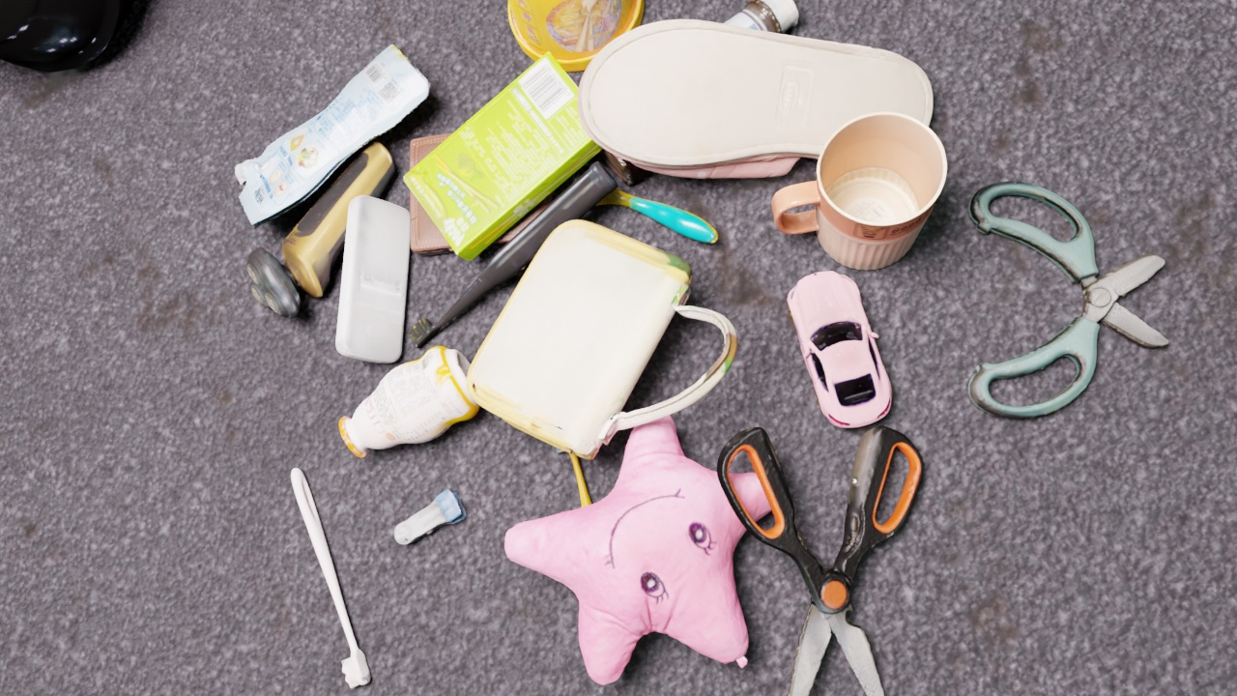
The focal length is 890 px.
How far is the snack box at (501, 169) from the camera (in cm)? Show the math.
Opposite edges: (428, 216), (577, 90)
True size ≈ 15.5 cm
Apparent size = sqrt((577 - 428)^2 + (216 - 90)^2) = 195 px
Depth = focal length * true size / apparent size = 890 * 15.5 / 195 = 70.7 cm
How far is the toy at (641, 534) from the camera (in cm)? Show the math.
Opposite edges: (617, 476), (746, 665)
True size ≈ 16.1 cm
Apparent size = sqrt((746 - 617)^2 + (665 - 476)^2) = 229 px
Depth = focal length * true size / apparent size = 890 * 16.1 / 229 = 62.6 cm
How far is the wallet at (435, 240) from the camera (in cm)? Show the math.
Opposite edges: (409, 197), (549, 197)
True size ≈ 11.7 cm
Apparent size = 549 - 409 = 140 px
Depth = focal length * true size / apparent size = 890 * 11.7 / 140 = 74.4 cm
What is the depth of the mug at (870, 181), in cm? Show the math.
Opposite edges: (909, 116), (832, 259)
True size ≈ 11.7 cm
Apparent size = sqrt((909 - 832)^2 + (259 - 116)^2) = 162 px
Depth = focal length * true size / apparent size = 890 * 11.7 / 162 = 64.3 cm
